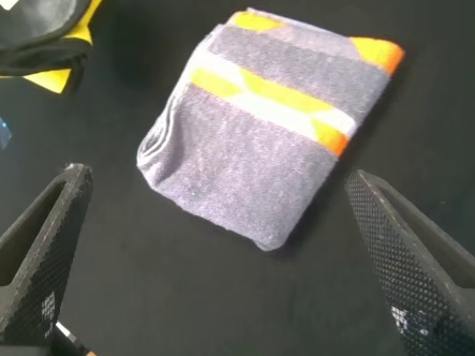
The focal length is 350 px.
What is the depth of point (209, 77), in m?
0.328
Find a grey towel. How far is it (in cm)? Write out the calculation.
Location: (281, 84)
Edges: (196, 214), (315, 27)
Apparent size = √((315 - 196)² + (214 - 27)²) = 222 px
Real size ≈ 20.4 cm
Distance from the camera = focal length × real size / apparent size = 350 × 20.4 / 222 = 32.2 cm
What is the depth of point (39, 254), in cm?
8.6
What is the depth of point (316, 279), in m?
0.332
